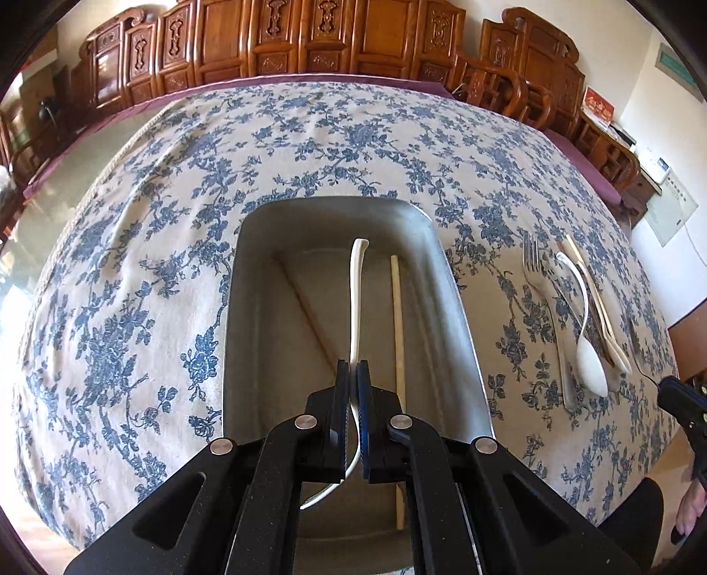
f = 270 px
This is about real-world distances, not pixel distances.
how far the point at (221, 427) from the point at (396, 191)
10.3 inches

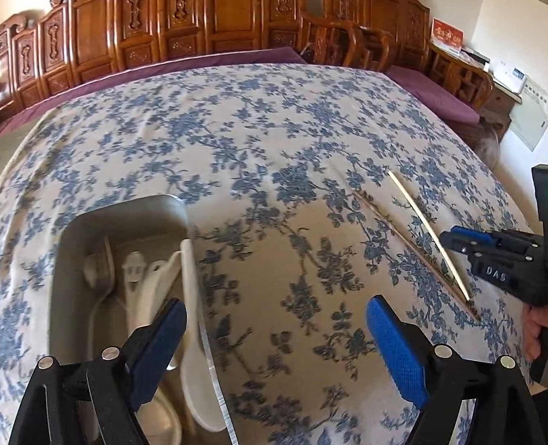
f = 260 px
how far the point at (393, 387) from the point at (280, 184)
9.3 inches

